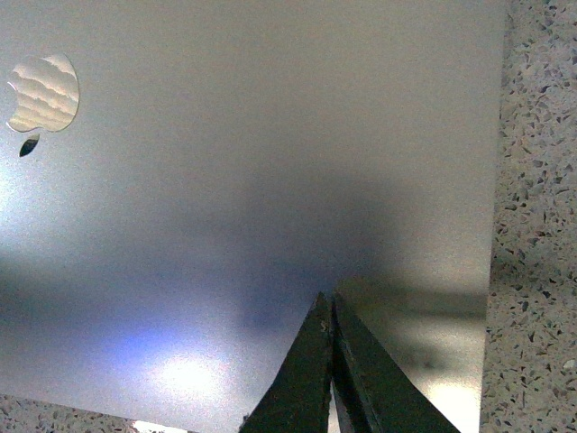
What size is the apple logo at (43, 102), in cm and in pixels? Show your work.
Physical size ≈ 2.5 cm
Edges: (43, 58), (43, 128)
Size in the image = 128 - 58 = 70 px
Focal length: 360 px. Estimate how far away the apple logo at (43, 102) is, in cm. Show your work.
Depth = focal length × physical size / size in the image = 360 × 2.5 / 70 = 12.9 cm
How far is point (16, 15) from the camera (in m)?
0.129
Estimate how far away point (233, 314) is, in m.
0.109
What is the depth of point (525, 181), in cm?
11.4
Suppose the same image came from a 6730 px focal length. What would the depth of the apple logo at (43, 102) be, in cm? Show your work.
Depth = focal length × physical size / size in the image = 6730 × 2.5 / 70 = 240.4 cm
